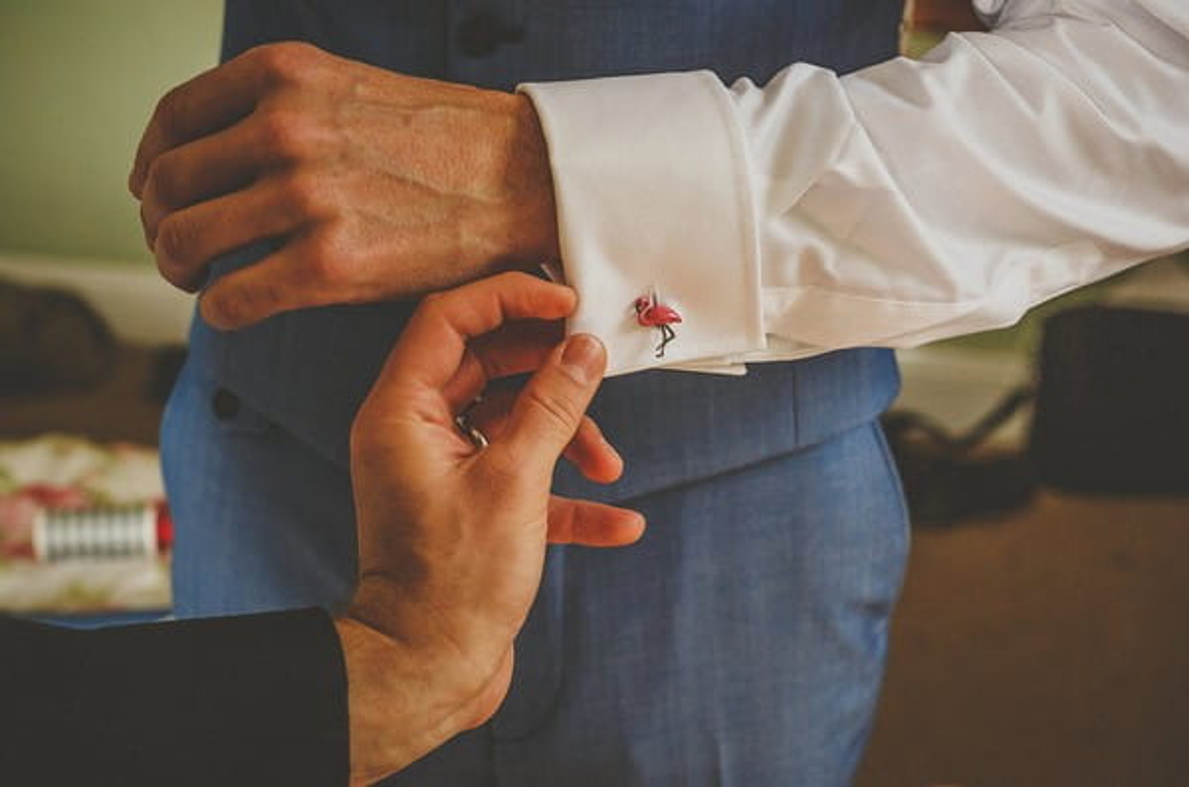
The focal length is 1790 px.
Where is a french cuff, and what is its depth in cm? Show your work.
Position in the image: (654, 215)
Opposite edges: (615, 80), (698, 365)
Apparent size = √((698 − 615)² + (365 − 80)²) = 297 px
Actual size ≈ 10.5 cm
Depth = focal length × actual size / apparent size = 1790 × 10.5 / 297 = 63.3 cm
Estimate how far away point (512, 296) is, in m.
0.62
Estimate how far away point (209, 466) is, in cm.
82.6
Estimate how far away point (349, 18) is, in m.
0.71
